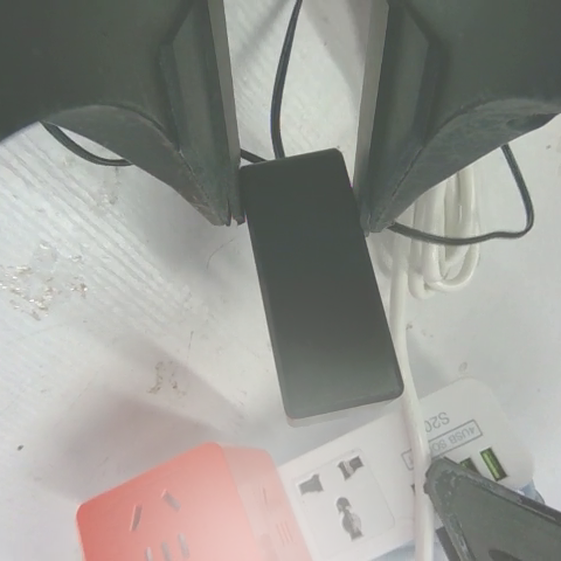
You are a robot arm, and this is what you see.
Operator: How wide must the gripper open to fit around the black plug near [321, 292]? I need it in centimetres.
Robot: 2.9 centimeters
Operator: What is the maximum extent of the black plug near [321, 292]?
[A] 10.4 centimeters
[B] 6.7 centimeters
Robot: B
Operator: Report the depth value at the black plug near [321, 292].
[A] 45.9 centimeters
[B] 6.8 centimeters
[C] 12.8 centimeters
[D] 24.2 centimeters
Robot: C
